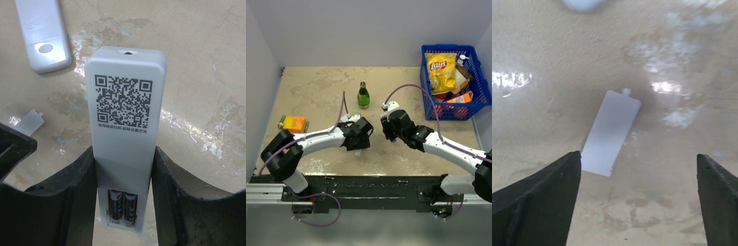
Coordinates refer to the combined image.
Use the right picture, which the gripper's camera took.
Is the robot's tool lined up with the small flat white cover plate @ (610, 133), allowing 0.6 in of error? -> no
How far does the camera sit from the small flat white cover plate @ (610, 133) in inches? Leave out the unit. -> 7.3
